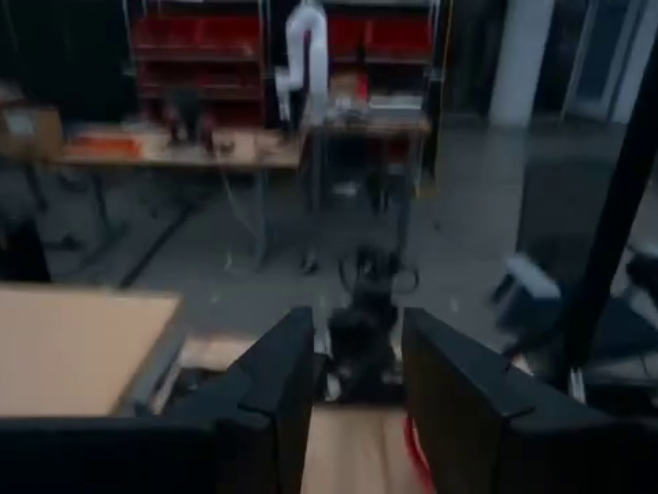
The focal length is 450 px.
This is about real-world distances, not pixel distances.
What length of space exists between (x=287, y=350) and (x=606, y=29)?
15.525ft

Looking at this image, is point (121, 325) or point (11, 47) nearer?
point (121, 325)

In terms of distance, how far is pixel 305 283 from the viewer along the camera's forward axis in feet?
7.93

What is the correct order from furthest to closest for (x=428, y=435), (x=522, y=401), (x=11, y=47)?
(x=11, y=47) > (x=428, y=435) > (x=522, y=401)

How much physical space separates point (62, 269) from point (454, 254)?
89.02 inches

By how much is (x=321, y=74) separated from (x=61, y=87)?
1.83 metres

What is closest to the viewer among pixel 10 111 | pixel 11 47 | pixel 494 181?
pixel 10 111

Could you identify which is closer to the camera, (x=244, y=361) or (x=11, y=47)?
(x=244, y=361)

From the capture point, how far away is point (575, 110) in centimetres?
409.8

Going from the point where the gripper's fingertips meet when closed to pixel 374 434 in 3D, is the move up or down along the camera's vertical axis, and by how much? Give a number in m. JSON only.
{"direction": "down", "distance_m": 0.309}

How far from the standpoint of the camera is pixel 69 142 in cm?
250.5

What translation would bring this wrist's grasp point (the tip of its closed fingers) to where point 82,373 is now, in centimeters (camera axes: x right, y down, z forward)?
(-48.3, 22.3, 73.4)

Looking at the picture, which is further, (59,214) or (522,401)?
(59,214)

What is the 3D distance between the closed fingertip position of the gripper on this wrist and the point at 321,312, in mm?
2101

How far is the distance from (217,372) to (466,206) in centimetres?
275.3

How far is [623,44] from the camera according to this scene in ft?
12.35

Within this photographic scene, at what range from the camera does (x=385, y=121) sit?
8.345 ft

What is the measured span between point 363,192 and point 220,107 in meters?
1.22

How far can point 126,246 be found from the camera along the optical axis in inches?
108.08

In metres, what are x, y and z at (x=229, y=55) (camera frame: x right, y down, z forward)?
(-0.702, -1.349, 3.130)

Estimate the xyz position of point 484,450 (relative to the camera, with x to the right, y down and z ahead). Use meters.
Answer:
(0.023, 0.031, 0.066)

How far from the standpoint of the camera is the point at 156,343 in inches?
36.79

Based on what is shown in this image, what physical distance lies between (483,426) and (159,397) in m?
0.86

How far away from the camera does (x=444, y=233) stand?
287.0cm

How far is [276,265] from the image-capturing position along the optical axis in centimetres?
259.1

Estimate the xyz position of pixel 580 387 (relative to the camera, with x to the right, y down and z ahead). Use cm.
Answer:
(42.8, 23.9, 74.7)

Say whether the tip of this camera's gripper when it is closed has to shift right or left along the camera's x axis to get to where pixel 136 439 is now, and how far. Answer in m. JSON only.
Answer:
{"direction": "left", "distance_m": 0.025}
